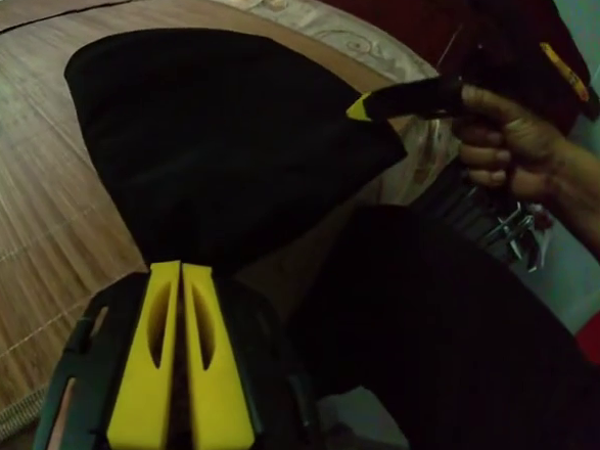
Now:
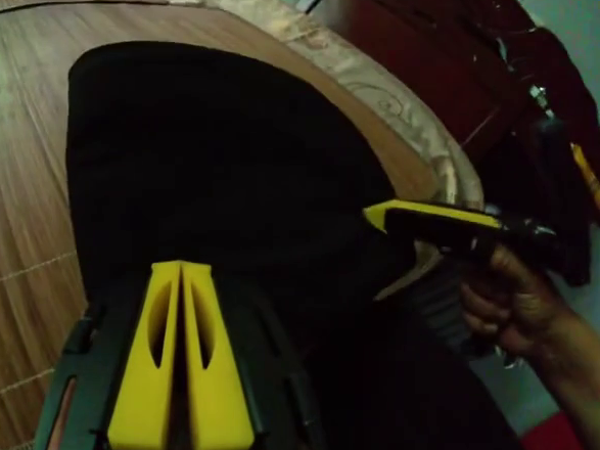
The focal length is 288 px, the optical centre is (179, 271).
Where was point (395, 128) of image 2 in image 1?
[368, 64]
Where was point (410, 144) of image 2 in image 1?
[385, 75]
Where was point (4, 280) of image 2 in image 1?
[52, 231]
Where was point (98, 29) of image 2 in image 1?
[75, 34]
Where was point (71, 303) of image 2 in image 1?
[111, 236]
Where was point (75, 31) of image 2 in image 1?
[55, 41]
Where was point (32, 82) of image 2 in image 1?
[33, 89]
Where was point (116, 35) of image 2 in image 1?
[92, 35]
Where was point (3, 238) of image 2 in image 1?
[44, 203]
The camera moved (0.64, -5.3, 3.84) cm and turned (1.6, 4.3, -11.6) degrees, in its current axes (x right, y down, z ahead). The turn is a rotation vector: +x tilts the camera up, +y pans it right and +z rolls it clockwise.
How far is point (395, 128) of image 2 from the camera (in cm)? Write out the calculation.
In image 1: (368, 64)
Lens distortion: too large to triangulate
Estimated depth ≈ 48.5 cm
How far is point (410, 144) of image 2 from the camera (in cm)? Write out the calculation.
In image 1: (385, 75)
Lens distortion: too large to triangulate
Estimated depth ≈ 46.7 cm
